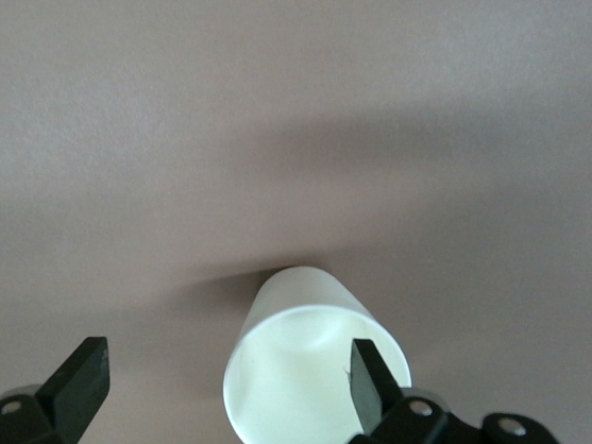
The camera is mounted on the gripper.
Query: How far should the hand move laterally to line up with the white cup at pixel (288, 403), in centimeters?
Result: Roughly 2.7 cm right.
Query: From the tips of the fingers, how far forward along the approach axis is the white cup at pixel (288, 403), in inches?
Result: 1.5 in ahead.
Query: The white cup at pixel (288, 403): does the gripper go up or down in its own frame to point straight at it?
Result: You'd move down.
